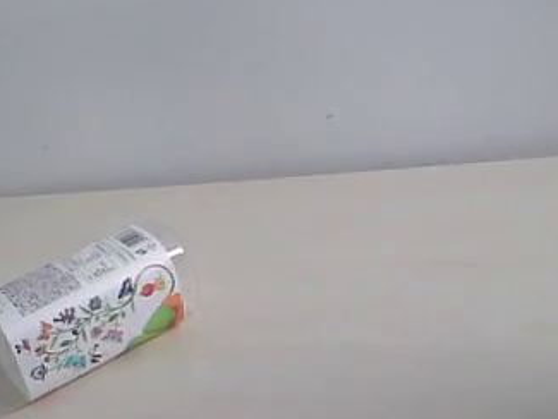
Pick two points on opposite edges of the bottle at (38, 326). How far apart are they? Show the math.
True span ≈ 7.1 cm
Opposite edges: (14, 278), (67, 383)
Span in the image = √((67 - 14)² + (383 - 278)²) = 118 px
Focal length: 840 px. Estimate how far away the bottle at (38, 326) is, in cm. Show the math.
Depth = focal length × true span / span in the image = 840 × 7.1 / 118 = 50.5 cm
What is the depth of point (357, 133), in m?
0.68
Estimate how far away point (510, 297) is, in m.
0.50
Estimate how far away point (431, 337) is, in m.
0.49
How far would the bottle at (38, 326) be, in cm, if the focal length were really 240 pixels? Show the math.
Depth = focal length × true span / span in the image = 240 × 7.1 / 118 = 14.4 cm
